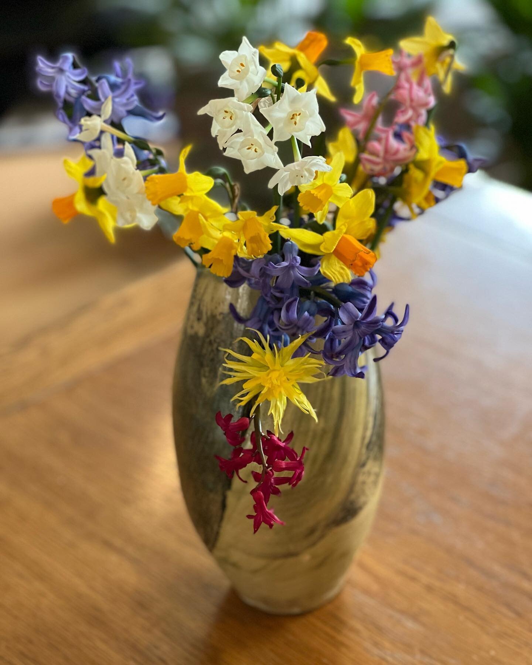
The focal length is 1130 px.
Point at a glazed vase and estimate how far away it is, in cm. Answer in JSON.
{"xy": [303, 507], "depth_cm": 72.2}
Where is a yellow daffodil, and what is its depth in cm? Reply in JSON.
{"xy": [272, 375], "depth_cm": 58.6}
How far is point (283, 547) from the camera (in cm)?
74.0
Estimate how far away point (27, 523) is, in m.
0.90
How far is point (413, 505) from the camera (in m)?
0.91
